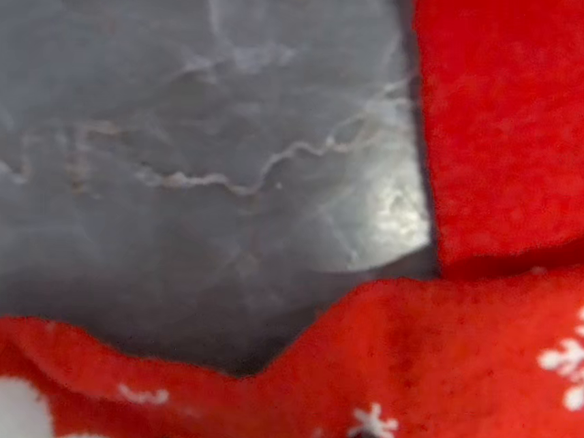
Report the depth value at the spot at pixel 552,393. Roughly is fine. 3 in
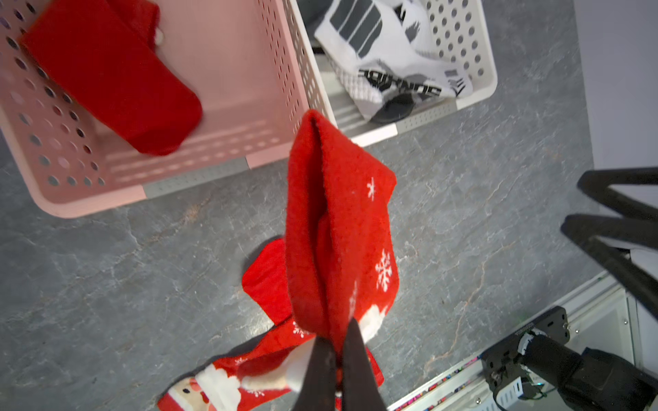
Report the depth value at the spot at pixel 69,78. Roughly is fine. 8 in
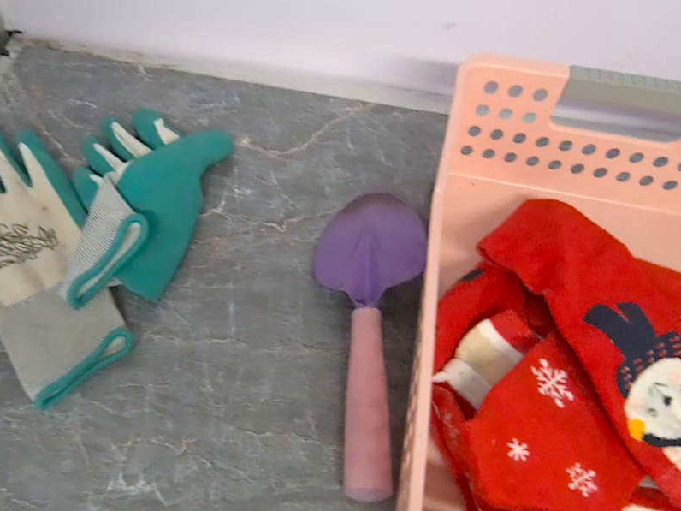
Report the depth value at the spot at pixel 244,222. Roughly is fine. 16 in
